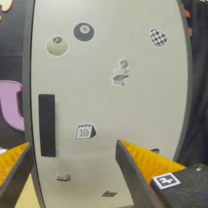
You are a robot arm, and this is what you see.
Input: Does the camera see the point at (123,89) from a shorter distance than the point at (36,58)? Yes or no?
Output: no
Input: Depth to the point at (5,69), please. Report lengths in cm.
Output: around 66.6 centimeters
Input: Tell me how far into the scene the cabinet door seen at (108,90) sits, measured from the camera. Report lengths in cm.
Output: around 32.7 centimeters
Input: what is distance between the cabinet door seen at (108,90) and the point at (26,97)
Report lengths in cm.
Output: around 16.8 centimeters
